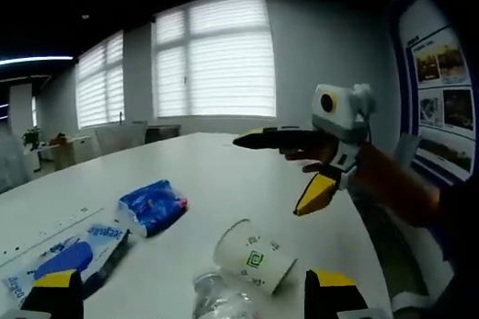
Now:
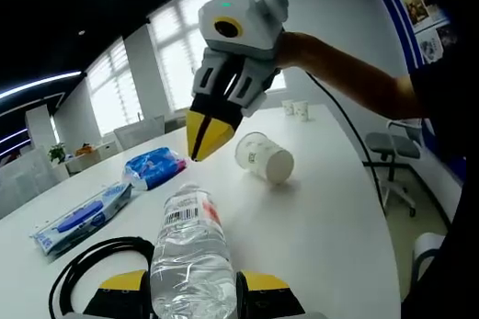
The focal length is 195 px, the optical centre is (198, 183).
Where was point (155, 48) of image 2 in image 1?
[153, 49]
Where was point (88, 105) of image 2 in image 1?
[72, 93]
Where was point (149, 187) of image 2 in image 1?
[148, 235]
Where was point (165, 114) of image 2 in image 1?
[149, 119]
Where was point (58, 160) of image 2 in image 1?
[31, 146]
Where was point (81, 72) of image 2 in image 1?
[73, 57]
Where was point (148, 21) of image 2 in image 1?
[153, 20]
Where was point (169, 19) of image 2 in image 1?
[175, 23]
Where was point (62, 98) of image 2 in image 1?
[47, 81]
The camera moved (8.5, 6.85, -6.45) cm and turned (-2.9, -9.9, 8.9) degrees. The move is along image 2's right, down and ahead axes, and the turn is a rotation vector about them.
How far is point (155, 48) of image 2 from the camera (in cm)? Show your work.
In image 1: (153, 49)
Lens distortion: too large to triangulate
Depth by eye ≈ 240.2 cm
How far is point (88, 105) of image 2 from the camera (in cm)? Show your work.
In image 1: (72, 93)
Lens distortion: too large to triangulate
Depth by eye ≈ 395.9 cm
